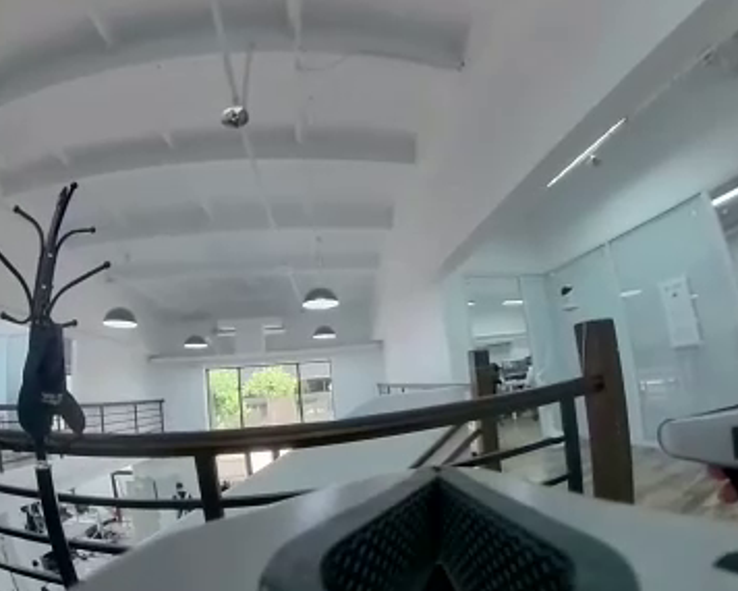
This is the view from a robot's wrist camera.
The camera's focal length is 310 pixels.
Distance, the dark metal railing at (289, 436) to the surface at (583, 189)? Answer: around 4.14 meters
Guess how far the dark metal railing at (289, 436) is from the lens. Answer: around 0.94 meters
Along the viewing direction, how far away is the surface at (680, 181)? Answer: around 2.01 meters
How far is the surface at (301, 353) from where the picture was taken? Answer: around 6.65 meters
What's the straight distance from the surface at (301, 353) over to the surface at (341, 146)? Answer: around 4.36 meters
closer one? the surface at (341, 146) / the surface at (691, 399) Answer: the surface at (691, 399)
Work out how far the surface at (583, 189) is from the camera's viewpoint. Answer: around 3.25 meters
